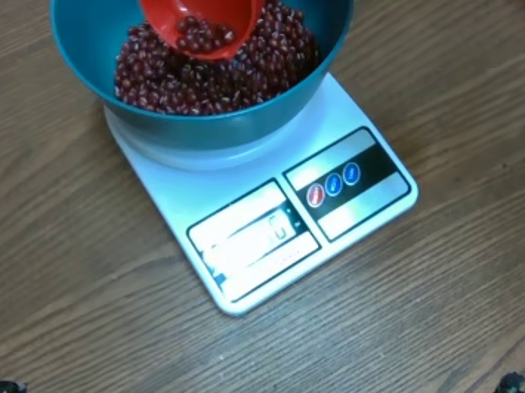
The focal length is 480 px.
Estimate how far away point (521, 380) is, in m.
0.288
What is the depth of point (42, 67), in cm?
37.6
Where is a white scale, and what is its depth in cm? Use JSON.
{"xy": [269, 203], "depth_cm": 30.9}
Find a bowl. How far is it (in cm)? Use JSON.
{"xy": [95, 8], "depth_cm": 29.1}
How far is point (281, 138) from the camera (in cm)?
30.9
